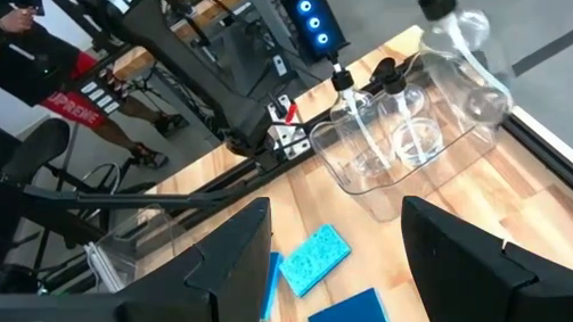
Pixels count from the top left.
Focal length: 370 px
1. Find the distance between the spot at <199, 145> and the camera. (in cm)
239.0
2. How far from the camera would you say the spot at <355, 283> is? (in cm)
52.2
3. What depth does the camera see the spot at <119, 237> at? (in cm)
76.1
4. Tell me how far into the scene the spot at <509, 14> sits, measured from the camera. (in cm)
180.7
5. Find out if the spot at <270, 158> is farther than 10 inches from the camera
yes
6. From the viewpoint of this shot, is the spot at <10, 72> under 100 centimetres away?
no
